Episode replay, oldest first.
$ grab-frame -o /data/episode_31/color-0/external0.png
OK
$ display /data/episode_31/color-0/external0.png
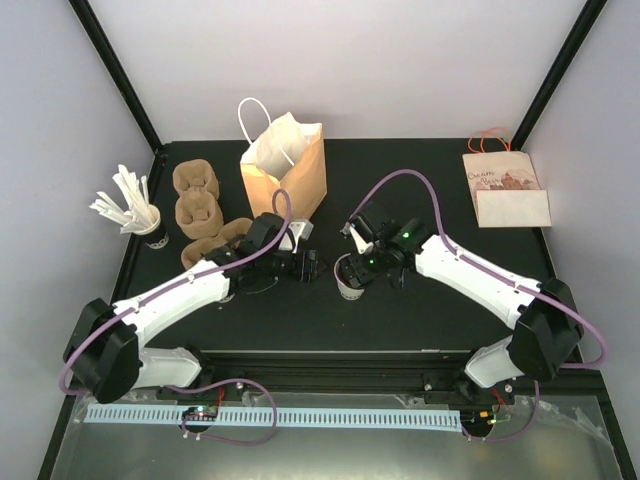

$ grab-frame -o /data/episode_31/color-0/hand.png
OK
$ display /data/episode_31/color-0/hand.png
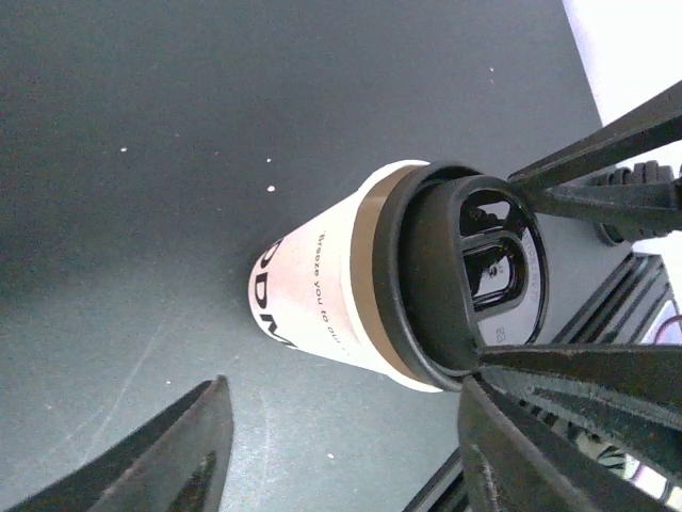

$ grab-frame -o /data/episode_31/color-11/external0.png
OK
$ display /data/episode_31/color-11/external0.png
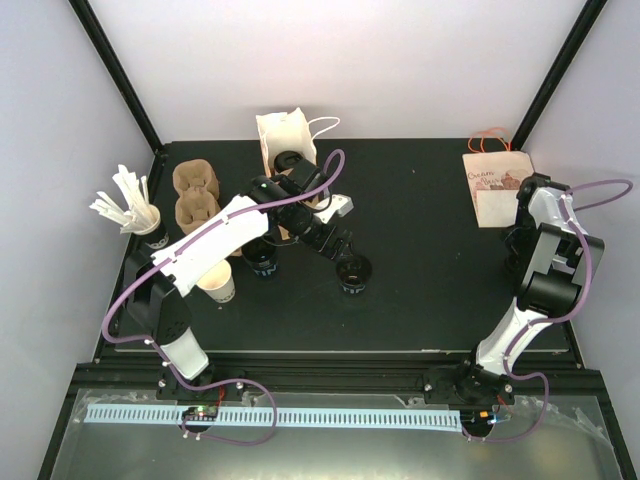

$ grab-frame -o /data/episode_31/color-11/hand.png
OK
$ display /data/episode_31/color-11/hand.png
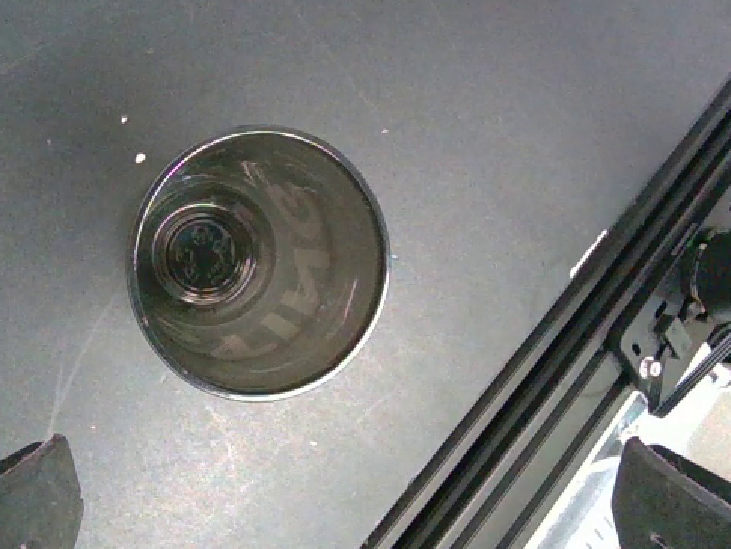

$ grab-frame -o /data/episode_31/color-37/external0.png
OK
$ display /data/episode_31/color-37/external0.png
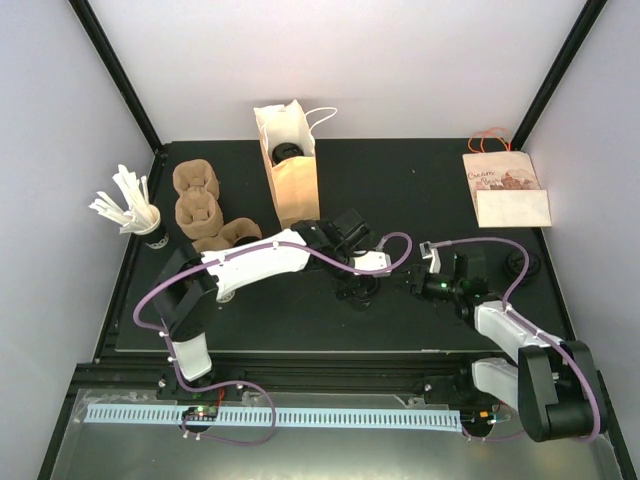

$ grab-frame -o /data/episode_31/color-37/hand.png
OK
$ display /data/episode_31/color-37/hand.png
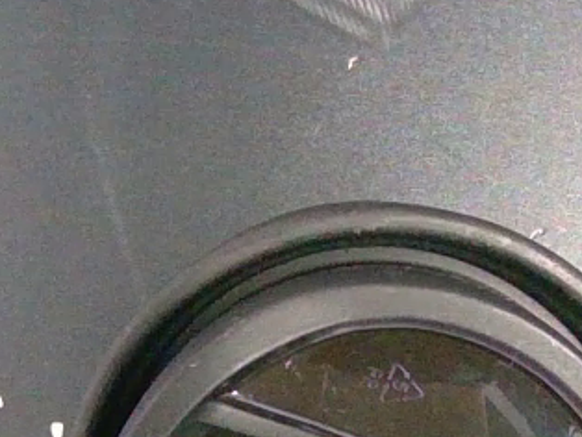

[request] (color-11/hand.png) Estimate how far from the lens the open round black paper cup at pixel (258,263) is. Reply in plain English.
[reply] Close to 27.7 cm.
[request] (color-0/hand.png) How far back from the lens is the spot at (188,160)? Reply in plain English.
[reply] 22.3 cm from the camera.
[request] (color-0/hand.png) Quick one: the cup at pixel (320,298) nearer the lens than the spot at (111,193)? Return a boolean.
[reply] True
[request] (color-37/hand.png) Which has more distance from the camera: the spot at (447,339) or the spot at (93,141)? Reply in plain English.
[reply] The spot at (93,141) sits farther back.
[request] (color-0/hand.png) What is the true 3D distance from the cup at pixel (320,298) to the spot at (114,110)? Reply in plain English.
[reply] The distance is about 14.5 cm.
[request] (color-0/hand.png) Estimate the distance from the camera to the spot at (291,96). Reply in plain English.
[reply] Maybe 26.6 cm.
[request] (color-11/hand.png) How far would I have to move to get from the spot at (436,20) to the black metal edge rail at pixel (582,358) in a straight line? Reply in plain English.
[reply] 23.0 cm
